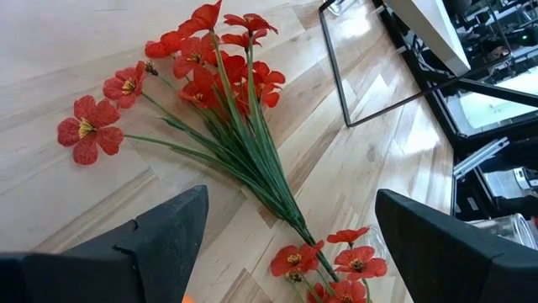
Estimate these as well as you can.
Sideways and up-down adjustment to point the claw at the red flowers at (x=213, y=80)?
left by 5.1 centimetres and up by 3.9 centimetres

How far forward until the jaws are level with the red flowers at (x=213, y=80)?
10.0 centimetres

